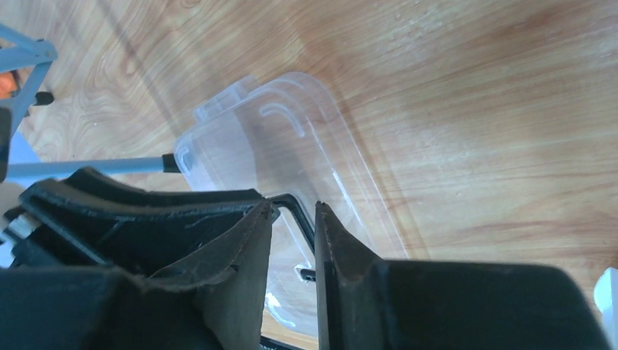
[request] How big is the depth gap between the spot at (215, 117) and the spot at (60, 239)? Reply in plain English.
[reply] The distance from the camera to the spot at (215, 117) minus the distance to the spot at (60, 239) comes out to 11.0 cm.
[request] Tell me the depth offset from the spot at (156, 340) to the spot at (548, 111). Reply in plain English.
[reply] The difference in camera distance, the spot at (548, 111) minus the spot at (156, 340), is 8.9 cm.
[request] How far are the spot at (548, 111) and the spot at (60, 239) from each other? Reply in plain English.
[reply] The spot at (548, 111) and the spot at (60, 239) are 22.4 cm apart.
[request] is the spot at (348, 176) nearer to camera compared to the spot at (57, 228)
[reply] No.
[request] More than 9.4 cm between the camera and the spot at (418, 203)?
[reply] Yes.
